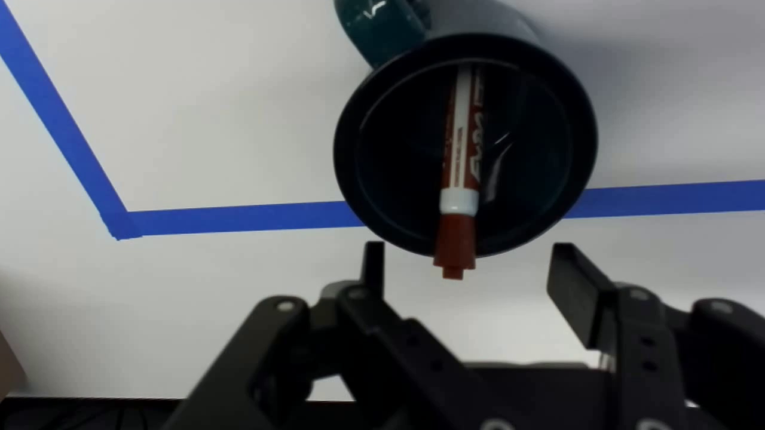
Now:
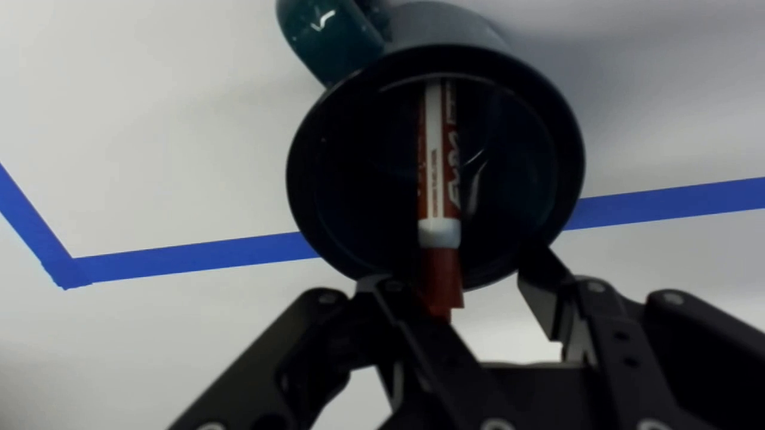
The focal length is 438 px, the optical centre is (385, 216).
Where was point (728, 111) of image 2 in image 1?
[744, 115]
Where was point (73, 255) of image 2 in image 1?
[128, 209]
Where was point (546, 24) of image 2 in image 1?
[577, 23]
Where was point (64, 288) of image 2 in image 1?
[117, 238]
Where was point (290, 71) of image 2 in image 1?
[339, 53]
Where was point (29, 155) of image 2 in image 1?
[101, 115]
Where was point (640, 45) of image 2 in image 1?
[665, 47]
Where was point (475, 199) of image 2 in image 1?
[498, 179]
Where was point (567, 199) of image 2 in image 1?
[581, 182]
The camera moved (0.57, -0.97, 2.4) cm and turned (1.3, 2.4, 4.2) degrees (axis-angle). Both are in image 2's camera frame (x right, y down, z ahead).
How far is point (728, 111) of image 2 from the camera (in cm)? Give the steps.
In image 1: (744, 115)
Lens distortion: small
Corrected for the turn = (744, 115) rotated by (-1.3, -2.4, -4.2) degrees = (705, 104)
Shift in x = 705 - 728 = -23 px
Pixels from centre = 705 - 385 = 320 px
Depth = (focal length * move right - pixels from centre * move ahead) / shift = (438 * 0.57 - 320 * 2.4) / (-23) = (249.66 - 768) / (-23) = -518.34 / (-23) = 22.5 cm
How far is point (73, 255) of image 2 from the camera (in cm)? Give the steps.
In image 1: (128, 209)
Lens distortion: small
Corrected for the turn = (128, 209) rotated by (-1.3, -2.4, -4.2) degrees = (103, 239)
Shift in x = 103 - 73 = 30 px
Pixels from centre = 103 - 385 = -282 px
Depth = (focal length * move right - pixels from centre * move ahead) / shift = (438 * 0.57 - (-282) * 2.4) / 30 = (249.66 - (-676.8)) / 30 = 926.46 / 30 = 30.9 cm
